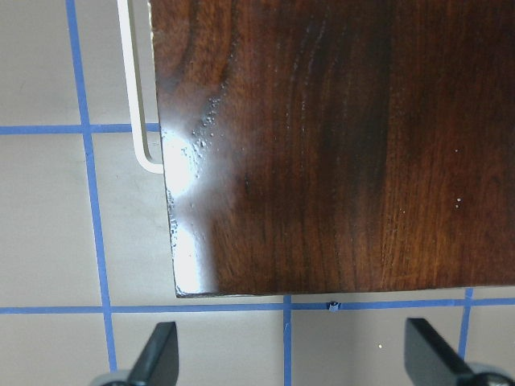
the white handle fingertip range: 0.244 m
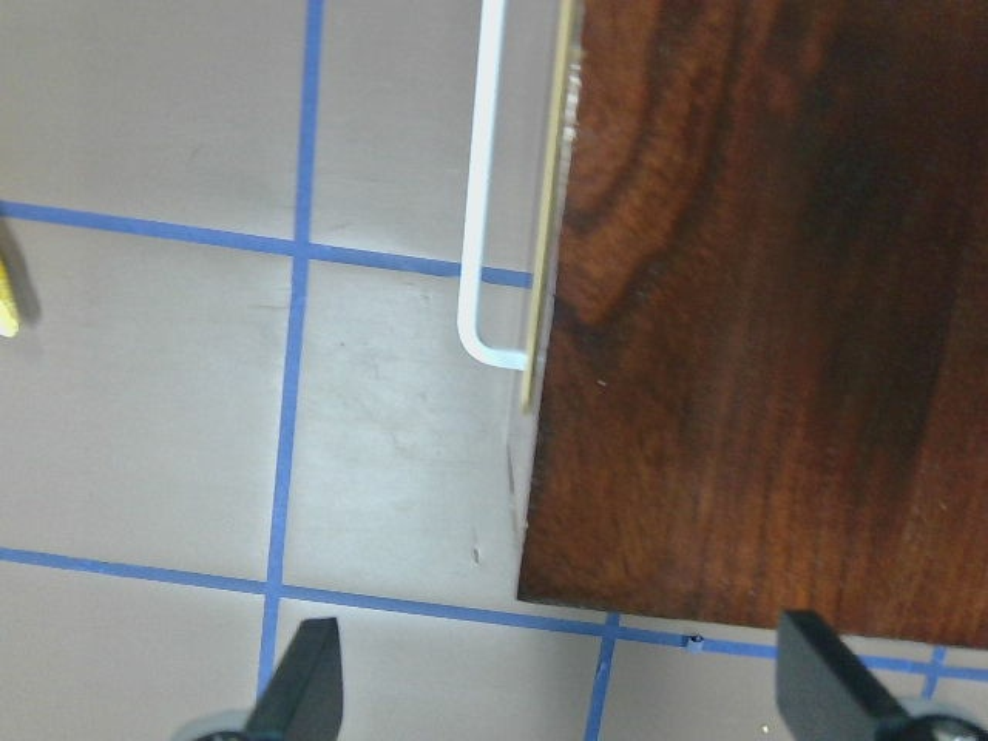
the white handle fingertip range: 0.163 m
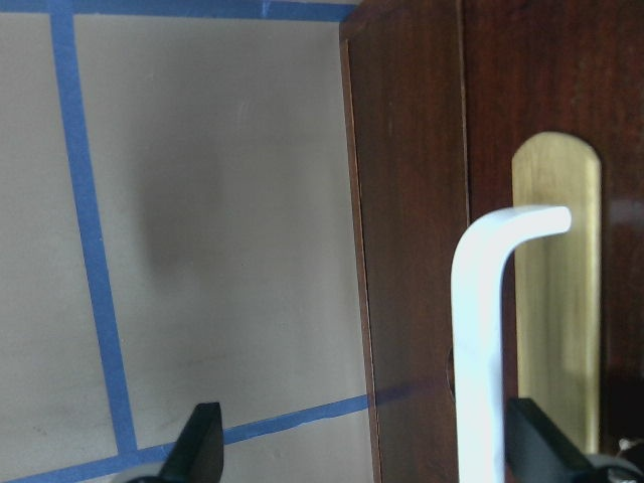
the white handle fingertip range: 0.075 m
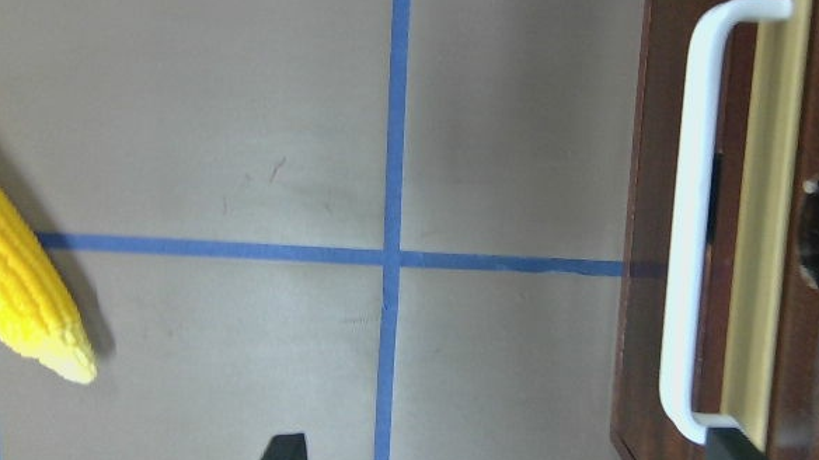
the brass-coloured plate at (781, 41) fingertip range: 0.175 m
